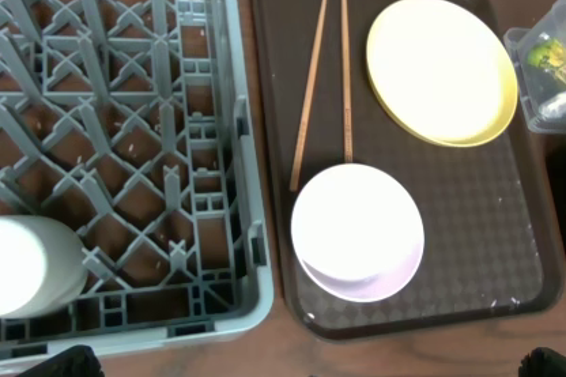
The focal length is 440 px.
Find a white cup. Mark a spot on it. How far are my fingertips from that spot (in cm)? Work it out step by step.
Where the fingertips would meet: pixel (301, 373), depth ≈ 9.5 cm
White cup: pixel (10, 272), depth ≈ 25.0 cm
Forward = object depth - fingertip depth = 25.0 - 9.5 = 15.5 cm
Right of the fingertips ≈ -16.7 cm
Down from the fingertips ≈ -0.2 cm
Total distance = √(forward² + right² + down²) = √(15.5² + (-16.7)² + (-0.2)²) = 22.8 cm
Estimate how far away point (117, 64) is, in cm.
39.6
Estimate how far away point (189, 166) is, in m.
0.384
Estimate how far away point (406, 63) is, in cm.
48.9
